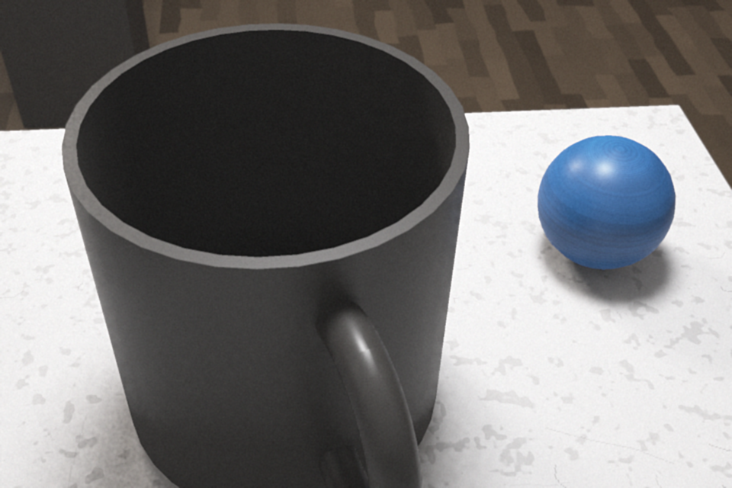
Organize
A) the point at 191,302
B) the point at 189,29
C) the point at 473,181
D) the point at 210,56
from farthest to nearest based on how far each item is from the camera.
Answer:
the point at 189,29 > the point at 473,181 > the point at 210,56 > the point at 191,302

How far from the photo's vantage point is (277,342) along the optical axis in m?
0.173

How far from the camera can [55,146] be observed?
1.072ft

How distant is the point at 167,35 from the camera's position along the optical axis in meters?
2.030

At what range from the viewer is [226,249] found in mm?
266

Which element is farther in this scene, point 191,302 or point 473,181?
point 473,181

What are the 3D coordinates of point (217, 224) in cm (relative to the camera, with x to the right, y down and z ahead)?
(-4.4, -0.6, 25.7)

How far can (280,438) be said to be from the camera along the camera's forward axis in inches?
7.72

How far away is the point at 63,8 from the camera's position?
1.583 m

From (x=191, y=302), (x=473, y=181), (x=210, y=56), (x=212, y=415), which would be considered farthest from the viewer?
(x=473, y=181)

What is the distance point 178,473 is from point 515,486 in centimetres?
8.7

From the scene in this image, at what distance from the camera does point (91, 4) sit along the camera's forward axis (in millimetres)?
1584

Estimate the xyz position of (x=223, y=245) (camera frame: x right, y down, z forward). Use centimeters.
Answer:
(-4.3, 0.1, 26.4)

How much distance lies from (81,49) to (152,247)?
5.269 ft

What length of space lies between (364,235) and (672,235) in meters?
0.114

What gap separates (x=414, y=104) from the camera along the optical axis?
0.214m

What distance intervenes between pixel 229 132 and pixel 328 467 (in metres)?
0.094

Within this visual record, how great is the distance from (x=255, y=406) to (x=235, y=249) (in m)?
0.088

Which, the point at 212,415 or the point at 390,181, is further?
the point at 390,181

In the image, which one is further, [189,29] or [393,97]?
[189,29]

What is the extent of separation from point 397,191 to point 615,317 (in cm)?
8.6

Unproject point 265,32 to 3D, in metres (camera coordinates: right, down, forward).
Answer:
(-0.025, -0.053, 0.219)

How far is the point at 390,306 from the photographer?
179mm
